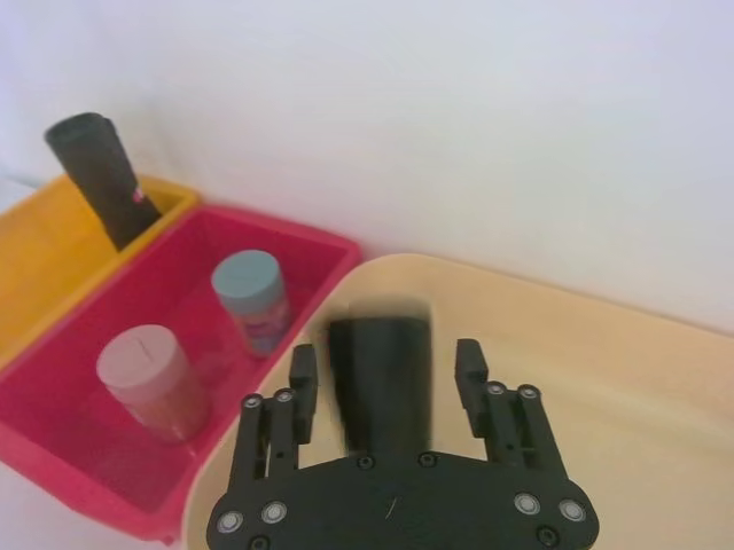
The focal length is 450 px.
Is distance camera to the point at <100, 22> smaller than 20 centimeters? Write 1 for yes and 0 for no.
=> 0
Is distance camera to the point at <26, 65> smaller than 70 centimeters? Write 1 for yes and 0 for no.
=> 1
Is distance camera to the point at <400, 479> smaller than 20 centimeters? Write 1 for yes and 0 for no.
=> 1
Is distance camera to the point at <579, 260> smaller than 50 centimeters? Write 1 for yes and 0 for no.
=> 1
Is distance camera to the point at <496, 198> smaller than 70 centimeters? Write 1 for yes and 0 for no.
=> 1
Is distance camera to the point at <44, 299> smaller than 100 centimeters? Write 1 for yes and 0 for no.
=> 1
